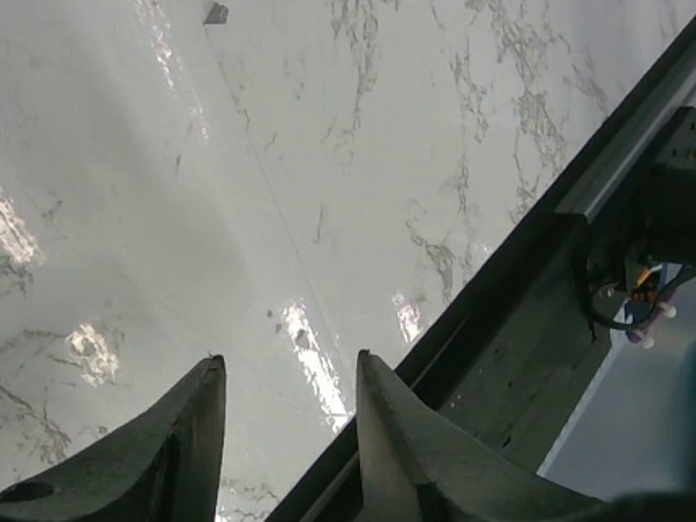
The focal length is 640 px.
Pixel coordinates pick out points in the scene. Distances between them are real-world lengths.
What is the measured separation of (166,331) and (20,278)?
4.5 cm

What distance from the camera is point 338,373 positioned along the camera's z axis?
9.45 inches

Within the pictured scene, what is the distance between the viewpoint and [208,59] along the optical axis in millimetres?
178

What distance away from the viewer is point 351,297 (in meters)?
0.24

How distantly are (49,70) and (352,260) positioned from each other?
0.12 metres

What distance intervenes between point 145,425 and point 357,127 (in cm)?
15.6

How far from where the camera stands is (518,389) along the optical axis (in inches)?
13.84

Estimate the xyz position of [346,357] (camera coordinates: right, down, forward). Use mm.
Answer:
(-1, 37, 242)

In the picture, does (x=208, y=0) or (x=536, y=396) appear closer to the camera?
(x=208, y=0)

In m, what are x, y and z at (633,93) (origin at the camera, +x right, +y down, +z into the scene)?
(0.192, -0.113, 0.450)

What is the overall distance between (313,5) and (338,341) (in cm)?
11.6

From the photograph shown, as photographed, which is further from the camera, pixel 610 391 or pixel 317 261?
pixel 610 391

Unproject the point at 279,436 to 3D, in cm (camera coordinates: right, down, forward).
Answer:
(-2.4, 6.2, 22.0)

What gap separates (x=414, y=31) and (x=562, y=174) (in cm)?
17.7

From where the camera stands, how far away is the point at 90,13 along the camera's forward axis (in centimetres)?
15.1

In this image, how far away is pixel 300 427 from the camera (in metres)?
0.23

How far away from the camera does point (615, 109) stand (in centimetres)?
42.9

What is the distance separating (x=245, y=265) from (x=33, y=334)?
0.07 metres

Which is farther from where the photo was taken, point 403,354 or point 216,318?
point 403,354

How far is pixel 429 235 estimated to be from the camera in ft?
0.89

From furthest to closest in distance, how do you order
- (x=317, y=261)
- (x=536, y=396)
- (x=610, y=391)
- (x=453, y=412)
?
(x=610, y=391) → (x=536, y=396) → (x=453, y=412) → (x=317, y=261)

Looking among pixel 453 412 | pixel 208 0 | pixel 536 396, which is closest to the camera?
pixel 208 0

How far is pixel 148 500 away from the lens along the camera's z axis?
70 millimetres
